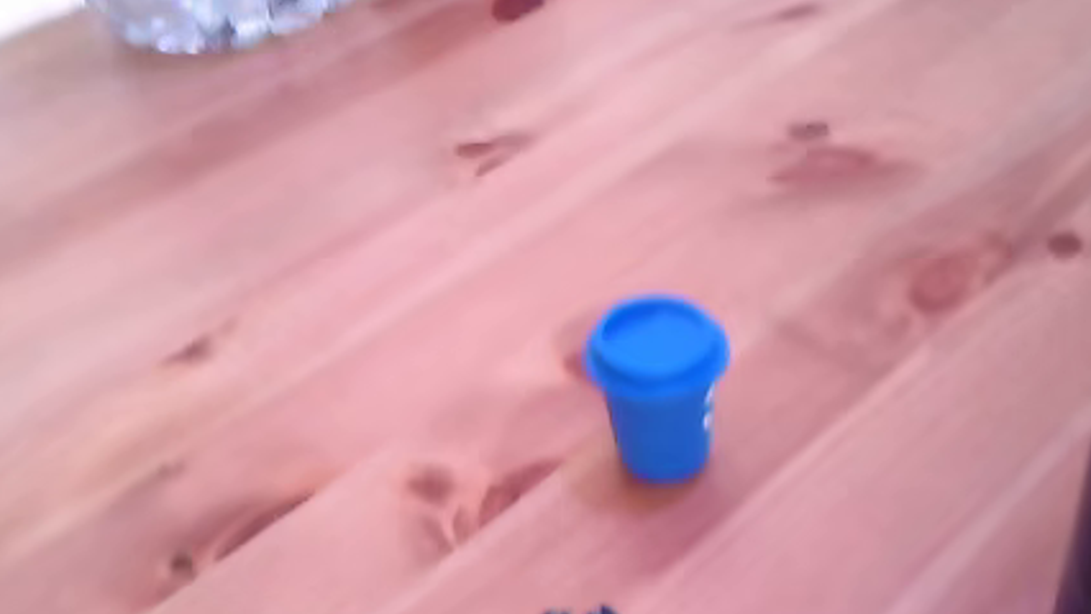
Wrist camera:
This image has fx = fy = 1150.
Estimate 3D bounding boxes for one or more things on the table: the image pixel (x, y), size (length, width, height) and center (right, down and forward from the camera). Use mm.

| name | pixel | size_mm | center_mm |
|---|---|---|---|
| small blue cup | [656, 362] | [33, 32, 41] | [31, 25, 301] |

